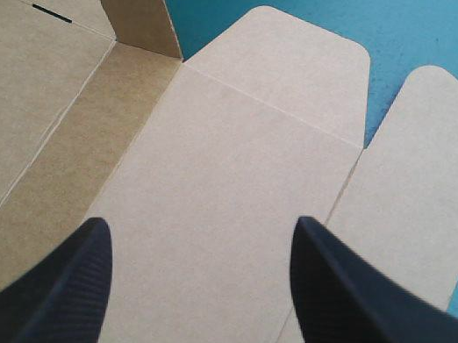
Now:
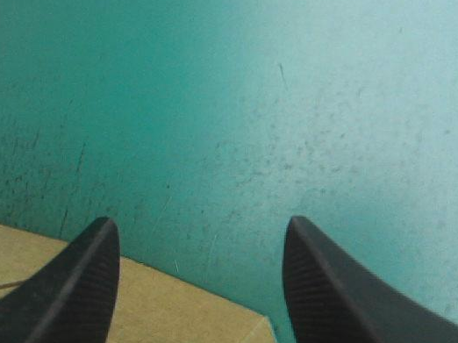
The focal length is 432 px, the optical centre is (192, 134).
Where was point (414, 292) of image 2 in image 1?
out of view
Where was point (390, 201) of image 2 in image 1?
out of view
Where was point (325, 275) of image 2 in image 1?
on the gripper
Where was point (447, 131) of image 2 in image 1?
out of view
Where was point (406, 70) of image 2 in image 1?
out of view
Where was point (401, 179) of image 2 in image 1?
out of view
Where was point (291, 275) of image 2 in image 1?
on the gripper
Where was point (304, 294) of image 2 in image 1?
on the gripper
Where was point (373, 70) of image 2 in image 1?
out of view
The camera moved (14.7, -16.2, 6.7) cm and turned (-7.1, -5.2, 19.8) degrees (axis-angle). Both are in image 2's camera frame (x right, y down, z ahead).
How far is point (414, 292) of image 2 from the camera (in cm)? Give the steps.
In image 1: out of view, so can't triangulate
Depth ≈ 24.9 cm
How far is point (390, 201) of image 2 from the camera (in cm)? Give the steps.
In image 1: out of view, so can't triangulate
Depth ≈ 26.0 cm
